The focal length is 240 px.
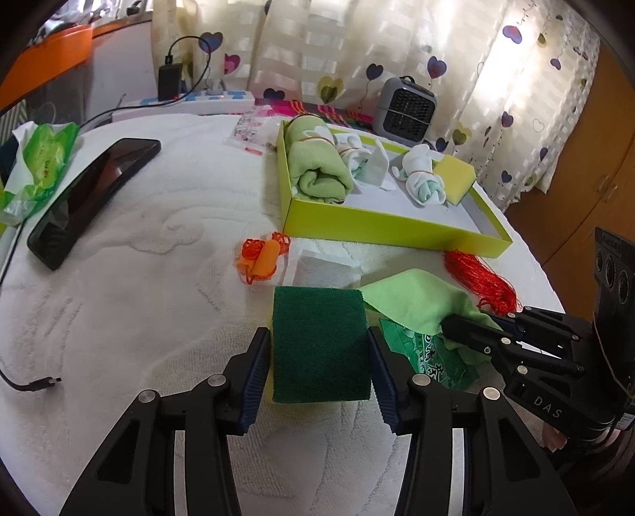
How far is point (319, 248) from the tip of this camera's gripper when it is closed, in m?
0.07

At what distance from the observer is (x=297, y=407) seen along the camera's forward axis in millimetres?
112

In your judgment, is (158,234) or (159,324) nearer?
(159,324)

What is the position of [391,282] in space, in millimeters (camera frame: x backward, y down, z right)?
(-147, 8, 47)

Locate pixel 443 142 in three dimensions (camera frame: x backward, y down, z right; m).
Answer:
(-0.546, -0.353, 0.352)

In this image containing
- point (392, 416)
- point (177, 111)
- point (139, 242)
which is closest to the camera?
point (392, 416)

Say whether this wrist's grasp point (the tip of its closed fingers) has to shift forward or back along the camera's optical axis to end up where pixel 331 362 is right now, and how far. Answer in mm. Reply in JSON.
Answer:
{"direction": "back", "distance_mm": 28}

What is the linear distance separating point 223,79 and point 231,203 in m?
0.38

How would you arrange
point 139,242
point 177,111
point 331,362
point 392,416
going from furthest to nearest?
point 177,111 → point 139,242 → point 331,362 → point 392,416

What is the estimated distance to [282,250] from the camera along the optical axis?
0.540ft

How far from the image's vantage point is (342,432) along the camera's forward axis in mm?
109

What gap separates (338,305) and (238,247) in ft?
0.28

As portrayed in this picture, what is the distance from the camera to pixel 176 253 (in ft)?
0.47

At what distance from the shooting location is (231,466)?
0.08 metres

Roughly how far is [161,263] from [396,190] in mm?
244

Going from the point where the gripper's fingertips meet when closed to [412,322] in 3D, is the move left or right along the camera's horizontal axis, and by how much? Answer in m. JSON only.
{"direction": "right", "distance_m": 0.060}

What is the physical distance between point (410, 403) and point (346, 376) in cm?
3.8

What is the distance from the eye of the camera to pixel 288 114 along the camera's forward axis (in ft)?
1.24

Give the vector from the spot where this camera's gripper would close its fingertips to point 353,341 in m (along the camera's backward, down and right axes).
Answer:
(0.023, -0.002, 0.017)

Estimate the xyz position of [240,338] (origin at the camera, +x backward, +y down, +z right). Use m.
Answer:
(-0.126, 0.038, -0.042)

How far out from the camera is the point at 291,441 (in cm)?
10.0

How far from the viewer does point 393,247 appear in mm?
204

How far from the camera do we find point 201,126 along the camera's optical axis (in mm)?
253

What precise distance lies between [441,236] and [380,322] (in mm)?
113

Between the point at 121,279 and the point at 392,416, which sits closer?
the point at 392,416

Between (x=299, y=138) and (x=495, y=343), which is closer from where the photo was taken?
(x=495, y=343)

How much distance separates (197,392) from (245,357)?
0.03 metres
